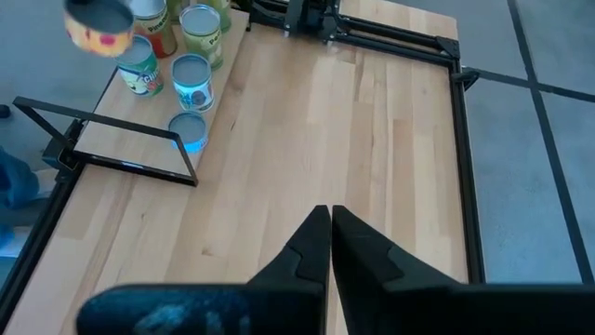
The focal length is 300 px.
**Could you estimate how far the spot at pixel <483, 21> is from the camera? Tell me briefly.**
The distance from the camera to the spot at pixel <483, 21> is 221.8 cm.

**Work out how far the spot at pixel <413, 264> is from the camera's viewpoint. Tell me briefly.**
The depth of the spot at pixel <413, 264> is 6.2 cm.

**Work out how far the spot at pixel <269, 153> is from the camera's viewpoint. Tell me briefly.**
The spot at pixel <269, 153> is at a depth of 59.0 cm.

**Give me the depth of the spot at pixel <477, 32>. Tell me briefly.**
The estimated depth of the spot at pixel <477, 32> from the camera is 215.7 cm.

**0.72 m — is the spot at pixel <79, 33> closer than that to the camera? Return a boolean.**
True

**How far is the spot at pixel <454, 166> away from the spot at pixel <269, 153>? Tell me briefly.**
Between the spot at pixel <454, 166> and the spot at pixel <269, 153>, the distance is 39.5 cm.

